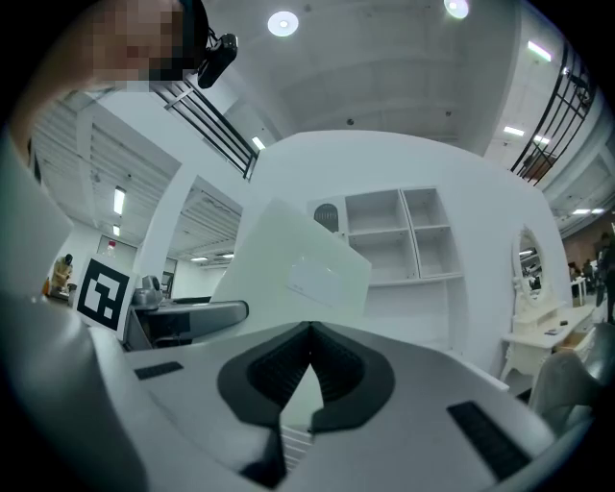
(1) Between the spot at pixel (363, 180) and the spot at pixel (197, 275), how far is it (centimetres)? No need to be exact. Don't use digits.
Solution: Six hundred twelve centimetres.
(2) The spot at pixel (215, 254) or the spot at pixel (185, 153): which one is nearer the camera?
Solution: The spot at pixel (185, 153).
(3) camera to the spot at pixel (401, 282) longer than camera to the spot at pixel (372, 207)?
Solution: No.
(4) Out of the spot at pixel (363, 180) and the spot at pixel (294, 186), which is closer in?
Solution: The spot at pixel (363, 180).
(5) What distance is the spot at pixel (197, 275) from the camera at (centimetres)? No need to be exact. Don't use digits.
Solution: Four hundred sixty-nine centimetres.
